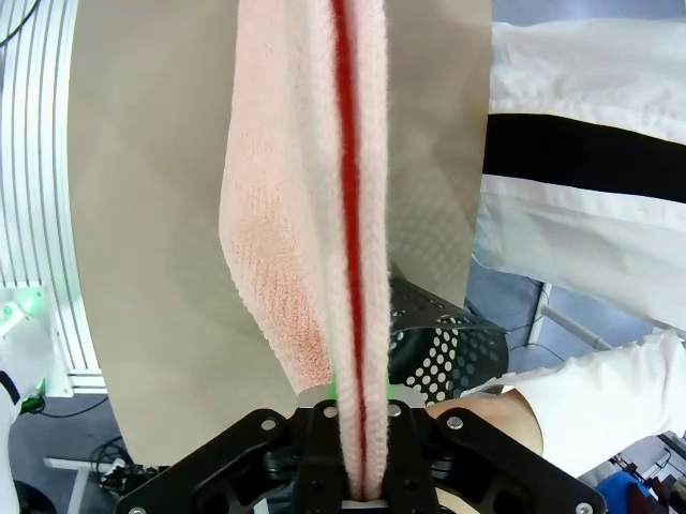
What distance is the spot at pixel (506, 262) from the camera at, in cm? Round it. 60
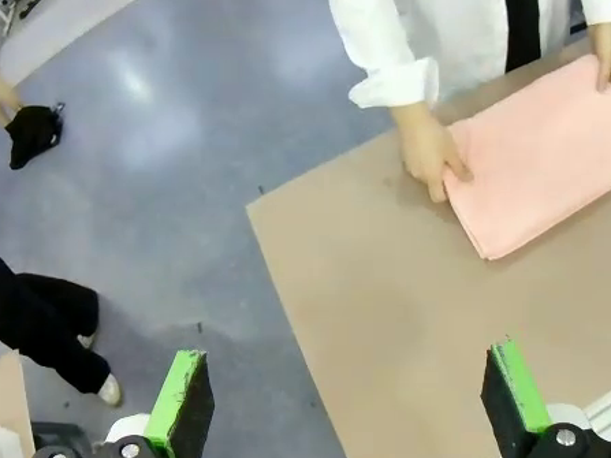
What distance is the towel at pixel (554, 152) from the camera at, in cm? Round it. 78
